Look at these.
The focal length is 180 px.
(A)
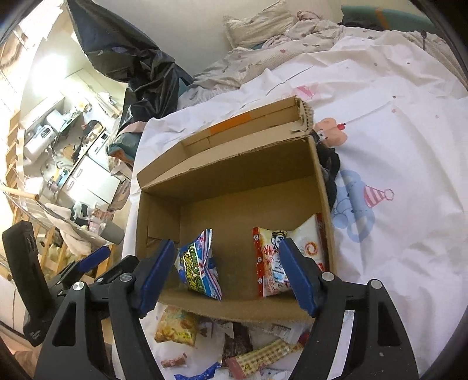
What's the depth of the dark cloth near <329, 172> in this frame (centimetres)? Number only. 23.4
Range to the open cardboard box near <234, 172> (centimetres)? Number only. 24.5
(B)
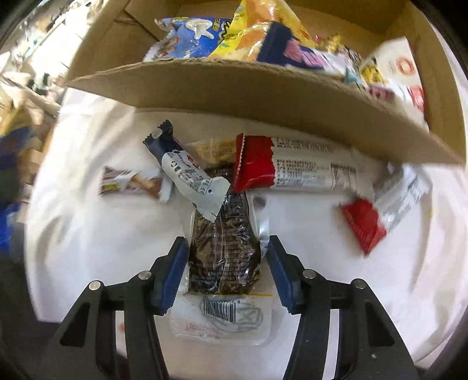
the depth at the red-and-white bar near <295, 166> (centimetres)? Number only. 10.9
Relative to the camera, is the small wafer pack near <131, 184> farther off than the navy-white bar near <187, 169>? Yes.
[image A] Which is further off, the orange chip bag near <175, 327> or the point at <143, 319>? point at <143, 319>
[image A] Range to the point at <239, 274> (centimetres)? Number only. 25.6
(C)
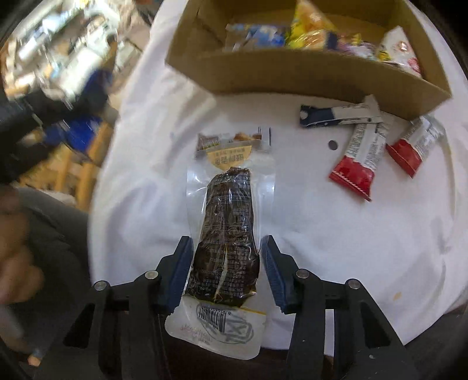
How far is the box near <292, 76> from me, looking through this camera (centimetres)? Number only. 12.8
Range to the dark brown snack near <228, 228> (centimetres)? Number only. 11.9
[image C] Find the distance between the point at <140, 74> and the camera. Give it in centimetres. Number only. 31.1
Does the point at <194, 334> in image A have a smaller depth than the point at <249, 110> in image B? No.
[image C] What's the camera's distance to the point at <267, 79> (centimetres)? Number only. 14.7
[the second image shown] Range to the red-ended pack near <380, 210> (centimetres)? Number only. 10.1
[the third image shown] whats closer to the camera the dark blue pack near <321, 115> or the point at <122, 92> dark blue pack near <321, 115>
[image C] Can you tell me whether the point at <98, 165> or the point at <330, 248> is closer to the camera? point at <330, 248>
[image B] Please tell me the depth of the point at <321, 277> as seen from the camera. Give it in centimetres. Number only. 6.8
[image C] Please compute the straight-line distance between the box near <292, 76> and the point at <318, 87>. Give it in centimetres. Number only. 2.9
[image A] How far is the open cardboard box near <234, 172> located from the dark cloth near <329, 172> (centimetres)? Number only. 14.3
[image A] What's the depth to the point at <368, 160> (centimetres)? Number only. 22.7
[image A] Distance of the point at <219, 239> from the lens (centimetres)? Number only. 30.2
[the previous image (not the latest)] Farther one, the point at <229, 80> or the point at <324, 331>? point at <229, 80>
